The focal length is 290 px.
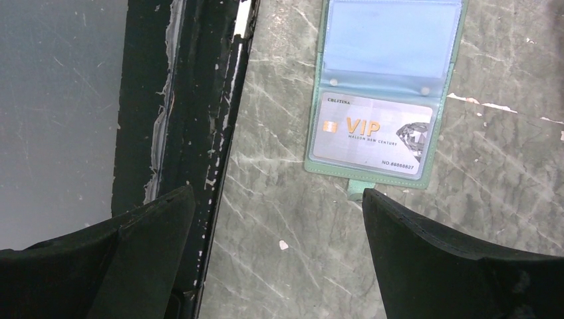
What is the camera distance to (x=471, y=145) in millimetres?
228

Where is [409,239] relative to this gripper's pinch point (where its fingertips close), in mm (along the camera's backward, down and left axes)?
(58, 7, -44)

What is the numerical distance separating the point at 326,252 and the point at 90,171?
268mm

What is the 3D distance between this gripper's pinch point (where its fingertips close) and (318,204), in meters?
0.125

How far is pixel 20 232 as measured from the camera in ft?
1.191

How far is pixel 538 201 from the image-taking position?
8.85 inches

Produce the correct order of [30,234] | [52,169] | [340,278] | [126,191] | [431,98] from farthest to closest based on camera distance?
[30,234], [52,169], [126,191], [340,278], [431,98]

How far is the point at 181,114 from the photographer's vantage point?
0.280 meters

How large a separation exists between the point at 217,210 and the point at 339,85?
0.170m

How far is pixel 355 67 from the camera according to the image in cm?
22.8

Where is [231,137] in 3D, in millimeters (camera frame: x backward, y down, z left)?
(-274, -20, 52)

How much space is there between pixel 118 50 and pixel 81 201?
178 millimetres

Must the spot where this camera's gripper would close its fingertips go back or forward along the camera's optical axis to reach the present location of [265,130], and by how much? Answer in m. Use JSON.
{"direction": "forward", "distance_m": 0.115}

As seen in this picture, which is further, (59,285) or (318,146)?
(318,146)

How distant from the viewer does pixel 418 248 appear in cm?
8.5

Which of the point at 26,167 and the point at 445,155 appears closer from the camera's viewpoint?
the point at 445,155

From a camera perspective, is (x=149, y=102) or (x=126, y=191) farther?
(x=126, y=191)

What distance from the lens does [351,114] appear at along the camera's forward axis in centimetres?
23.6

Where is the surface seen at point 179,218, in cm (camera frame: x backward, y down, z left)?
(-13.1, 2.8, 4.9)

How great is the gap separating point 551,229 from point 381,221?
0.205m

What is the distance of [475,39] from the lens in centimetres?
21.3

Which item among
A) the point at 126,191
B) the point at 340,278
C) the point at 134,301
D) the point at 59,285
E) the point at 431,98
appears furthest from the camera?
the point at 126,191

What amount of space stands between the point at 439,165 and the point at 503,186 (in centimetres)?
5.1

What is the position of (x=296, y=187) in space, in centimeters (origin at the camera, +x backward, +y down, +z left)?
(-26.9, 2.7, -0.8)

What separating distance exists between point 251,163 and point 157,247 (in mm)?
169

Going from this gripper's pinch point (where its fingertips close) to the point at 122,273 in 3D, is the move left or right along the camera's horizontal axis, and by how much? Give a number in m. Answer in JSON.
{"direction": "left", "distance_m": 0.044}

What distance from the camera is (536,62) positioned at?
0.207m
